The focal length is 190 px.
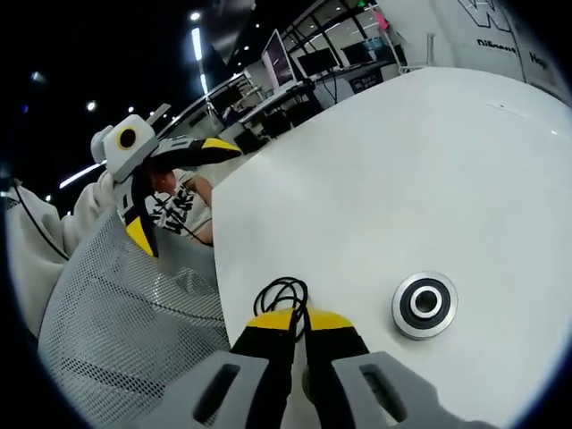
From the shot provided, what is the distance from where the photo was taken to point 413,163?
18.2 centimetres

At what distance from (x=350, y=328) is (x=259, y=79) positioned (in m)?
5.337

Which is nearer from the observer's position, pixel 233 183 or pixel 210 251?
pixel 210 251

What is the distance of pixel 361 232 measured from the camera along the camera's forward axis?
16.0 cm

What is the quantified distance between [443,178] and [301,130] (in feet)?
1.329

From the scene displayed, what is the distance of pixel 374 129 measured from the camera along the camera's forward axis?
0.282 meters

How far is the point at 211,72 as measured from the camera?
10.691ft

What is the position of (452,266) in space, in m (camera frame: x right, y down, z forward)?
(0.110, 0.033, 0.095)

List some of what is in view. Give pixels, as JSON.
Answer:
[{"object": "thin black ring", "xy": [283, 287]}, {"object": "mesh chair", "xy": [117, 330]}]

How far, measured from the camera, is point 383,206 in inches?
6.52

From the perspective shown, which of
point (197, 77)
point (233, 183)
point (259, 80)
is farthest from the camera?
point (259, 80)

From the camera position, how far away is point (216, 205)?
1.286ft

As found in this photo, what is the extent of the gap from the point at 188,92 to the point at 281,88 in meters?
4.717

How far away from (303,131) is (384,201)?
36.2 cm

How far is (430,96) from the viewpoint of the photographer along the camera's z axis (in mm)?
285

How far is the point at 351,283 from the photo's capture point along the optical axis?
13.2 cm

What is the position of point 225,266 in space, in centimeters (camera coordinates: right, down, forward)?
(-8.8, 6.0, 22.4)
